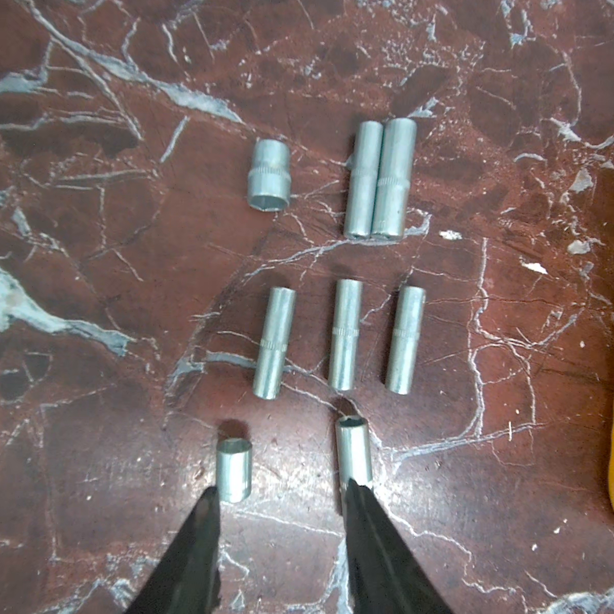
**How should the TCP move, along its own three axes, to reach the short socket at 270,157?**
0.006 metres to the left; 0.075 metres up; 0.087 metres forward.

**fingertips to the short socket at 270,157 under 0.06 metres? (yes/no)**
No.

